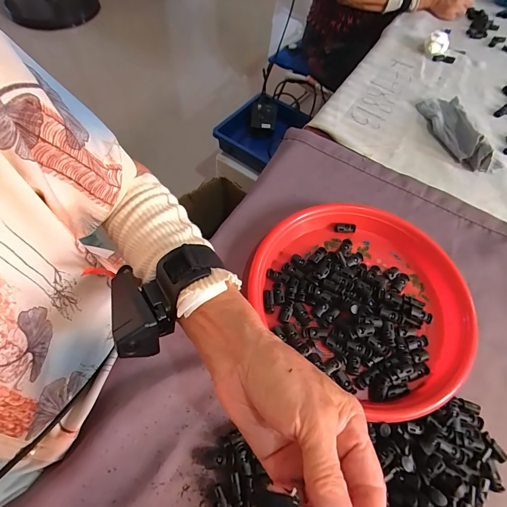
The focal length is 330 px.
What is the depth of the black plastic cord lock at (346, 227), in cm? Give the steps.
Opposite edges: (333, 227), (356, 228)
True size ≈ 3.1 cm
Size in pixels = √((356 − 333)² + (228 − 227)²) = 23 px
Distance from the camera = focal length × true size ÷ size in pixels = 330 × 3.1 ÷ 23 = 44.5 cm
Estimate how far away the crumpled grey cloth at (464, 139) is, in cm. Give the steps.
Opposite edges: (432, 98), (484, 172)
True size ≈ 15.3 cm
Size in pixels = √((484 − 432)² + (172 − 98)²) = 90 px
Distance from the camera = focal length × true size ÷ size in pixels = 330 × 15.3 ÷ 90 = 56.1 cm
